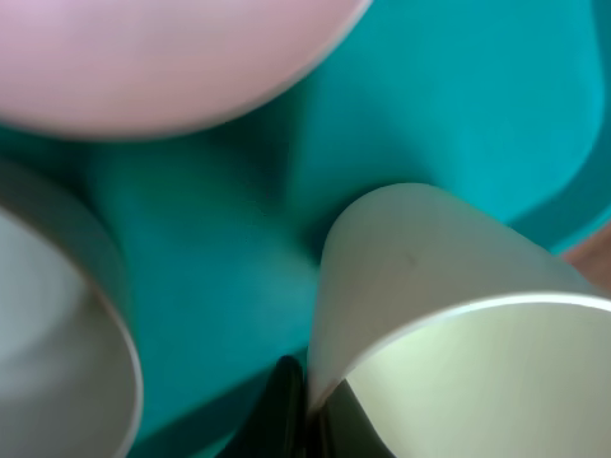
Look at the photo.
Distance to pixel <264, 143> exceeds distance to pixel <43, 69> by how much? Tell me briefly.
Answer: Estimated 5.2 centimetres.
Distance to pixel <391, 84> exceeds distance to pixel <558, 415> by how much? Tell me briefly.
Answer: Estimated 3.8 centimetres.
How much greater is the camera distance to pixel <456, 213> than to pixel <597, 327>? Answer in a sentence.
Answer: It's 2.0 centimetres farther away.
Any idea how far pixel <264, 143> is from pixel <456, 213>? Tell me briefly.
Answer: About 6.4 centimetres, straight-line.
